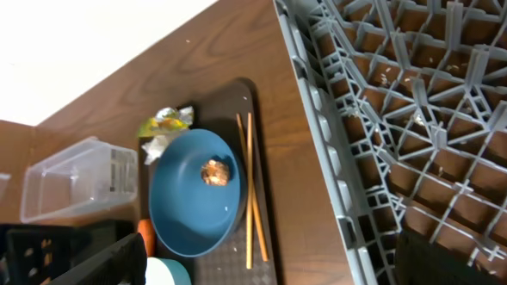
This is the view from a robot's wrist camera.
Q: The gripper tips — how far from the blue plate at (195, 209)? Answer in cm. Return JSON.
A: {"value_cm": 42.7}
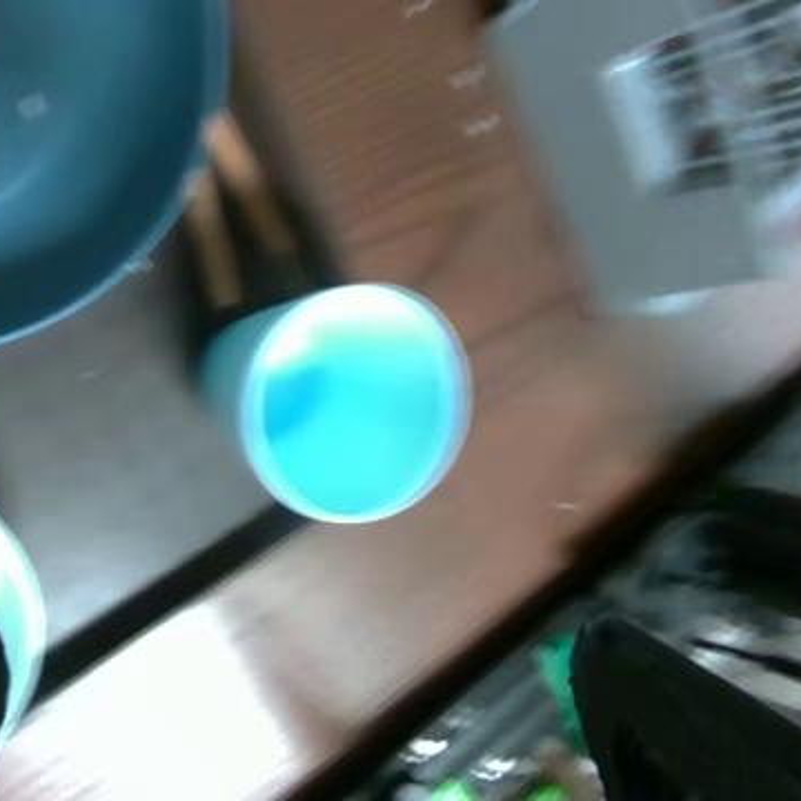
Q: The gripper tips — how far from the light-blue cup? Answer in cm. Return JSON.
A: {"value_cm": 21.1}
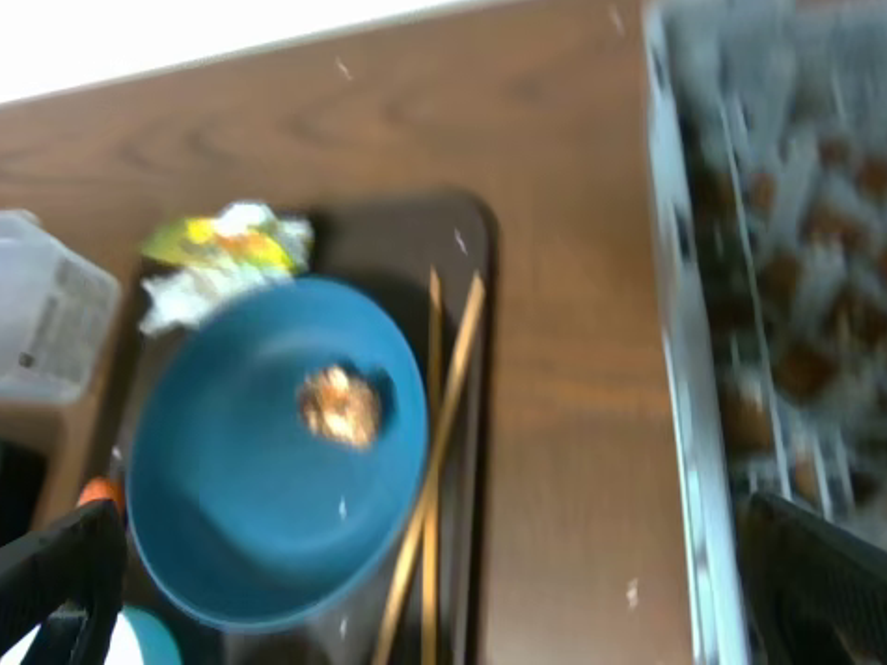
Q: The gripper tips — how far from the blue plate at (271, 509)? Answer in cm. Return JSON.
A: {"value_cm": 31.9}
